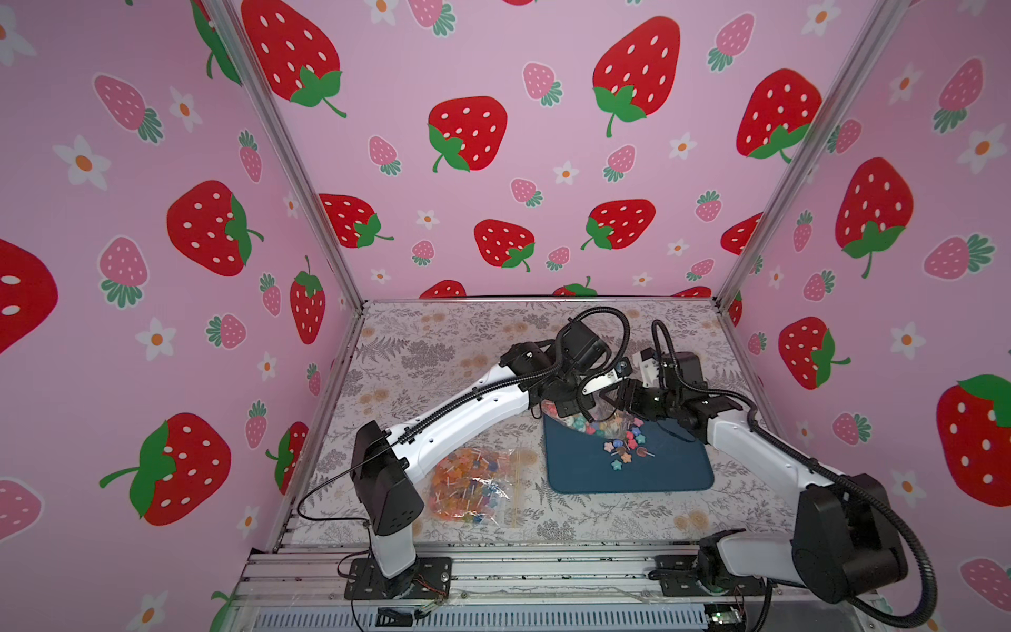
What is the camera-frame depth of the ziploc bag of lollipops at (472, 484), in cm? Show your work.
Edges: (465, 520), (478, 448)
Physical size ~ 15.4 cm
Size in pixels = sqrt((478 - 465)**2 + (520 - 448)**2) = 73 px
Focal length ~ 380 px
Distance from the camera = focal length * physical size / size in pixels = 380 * 15.4 / 73 = 80.2 cm
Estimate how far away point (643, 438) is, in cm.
92.7
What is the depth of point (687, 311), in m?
1.226
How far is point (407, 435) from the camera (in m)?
0.458
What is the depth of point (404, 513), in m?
0.472
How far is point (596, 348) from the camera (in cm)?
58.2
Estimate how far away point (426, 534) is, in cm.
81.3
